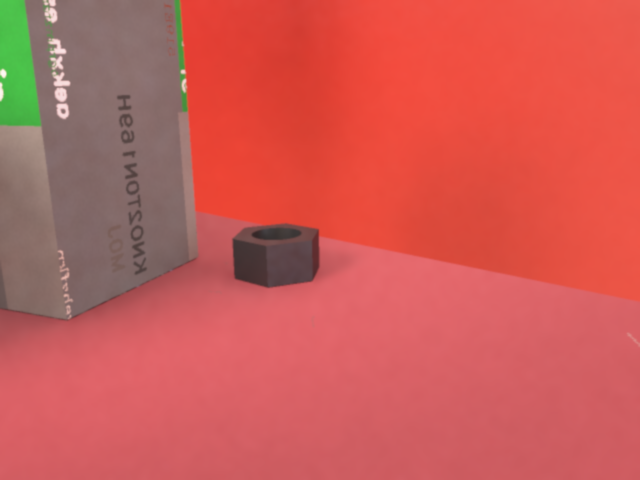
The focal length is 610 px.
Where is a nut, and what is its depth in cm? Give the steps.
Position in the image: (276, 255)
Edges: (233, 257), (318, 253)
Span in pixels = √((318 − 233)² + (257 − 253)²) = 85 px
Actual span ≈ 2.7 cm
Depth = focal length × actual span ÷ span in pixels = 610 × 2.7 ÷ 85 = 19.4 cm
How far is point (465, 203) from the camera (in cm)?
48.3
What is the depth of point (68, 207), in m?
0.16
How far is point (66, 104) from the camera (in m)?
0.16
